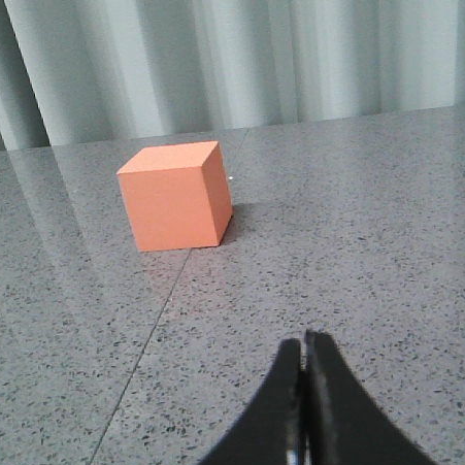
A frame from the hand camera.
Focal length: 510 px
Prompt: Not the length, the width: how wide is the orange cube located at column 175, row 193?
Response: roughly 79 mm

Prompt: Depth reading at the orange cube located at column 175, row 193?
Response: roughly 355 mm

